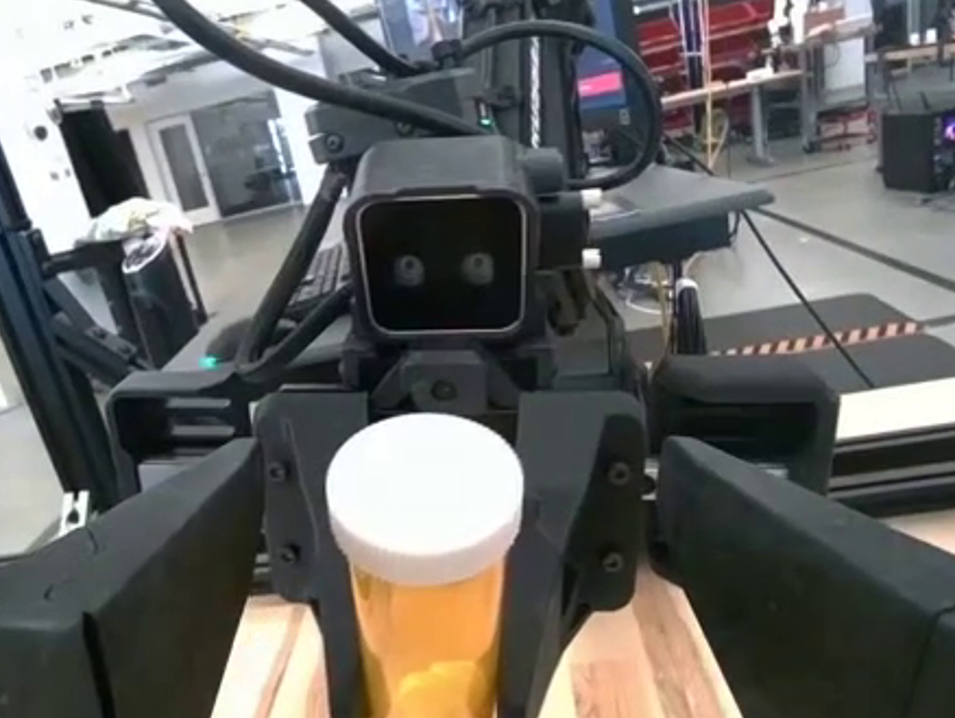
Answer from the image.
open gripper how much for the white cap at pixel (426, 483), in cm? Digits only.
2.8
